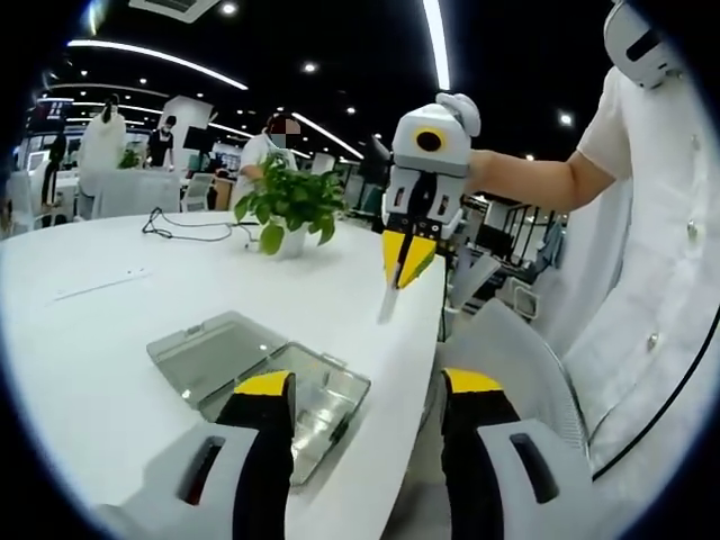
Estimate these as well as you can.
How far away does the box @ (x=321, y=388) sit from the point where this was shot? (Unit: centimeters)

Around 27.1 centimeters

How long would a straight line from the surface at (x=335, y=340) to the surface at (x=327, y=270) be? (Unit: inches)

Around 14.0 inches

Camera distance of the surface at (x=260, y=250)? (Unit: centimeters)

Around 70.7 centimeters

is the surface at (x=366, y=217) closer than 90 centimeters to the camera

Nope

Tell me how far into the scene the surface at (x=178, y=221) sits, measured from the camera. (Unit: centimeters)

Around 72.5 centimeters

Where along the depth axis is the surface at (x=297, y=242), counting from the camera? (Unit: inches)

Around 28.5 inches

